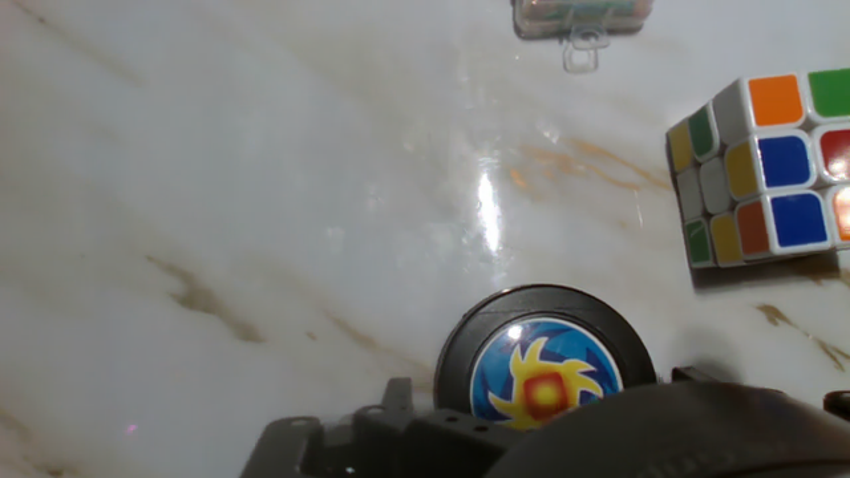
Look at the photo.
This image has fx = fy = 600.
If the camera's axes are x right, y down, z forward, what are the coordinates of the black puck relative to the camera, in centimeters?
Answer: (3.7, 3.7, 19.8)
